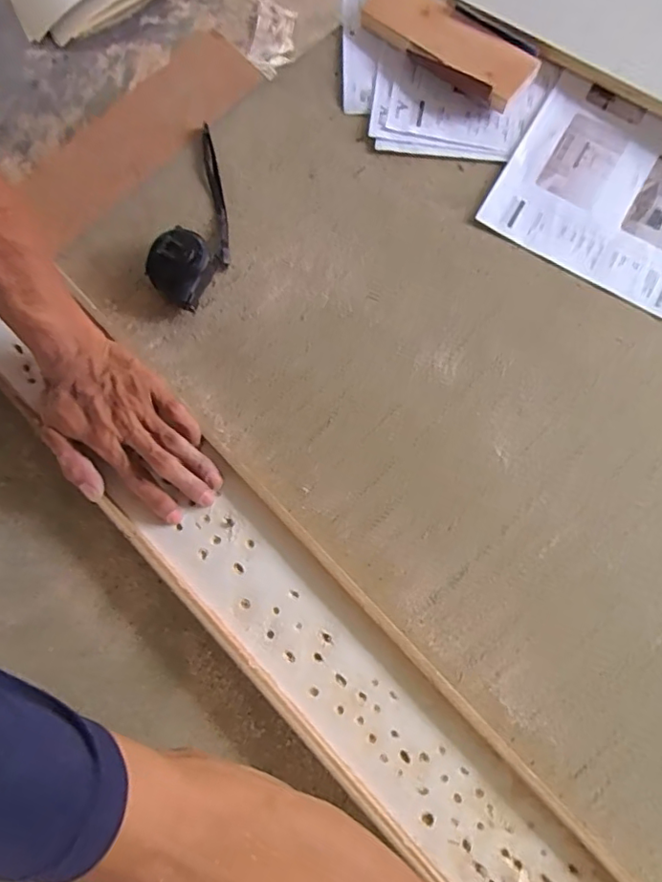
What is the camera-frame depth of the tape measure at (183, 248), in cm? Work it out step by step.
Edges: (206, 124), (190, 312)
Physical size across the line of sight ≈ 18.4 cm
Size in pixels = √((206 − 190)² + (312 − 124)²) = 189 px
Focal length ≈ 550 px
Depth = focal length × physical size / size in pixels = 550 × 18.4 / 189 = 53.5 cm
